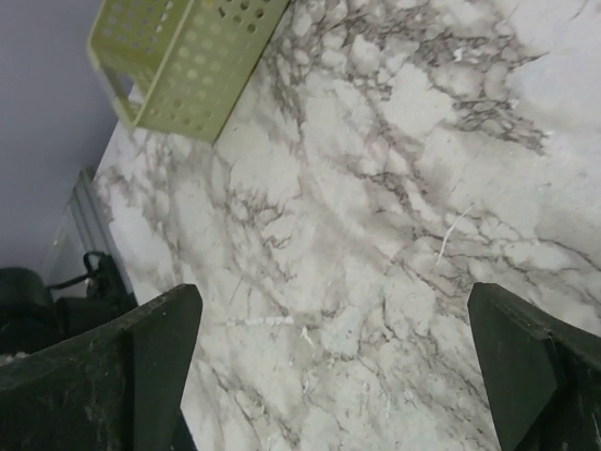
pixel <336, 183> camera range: 35.7 centimeters
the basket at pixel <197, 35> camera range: 41.5 centimeters
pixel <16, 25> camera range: 62.0 centimeters
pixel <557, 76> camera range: 24.1 centimeters
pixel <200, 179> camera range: 50.7 centimeters
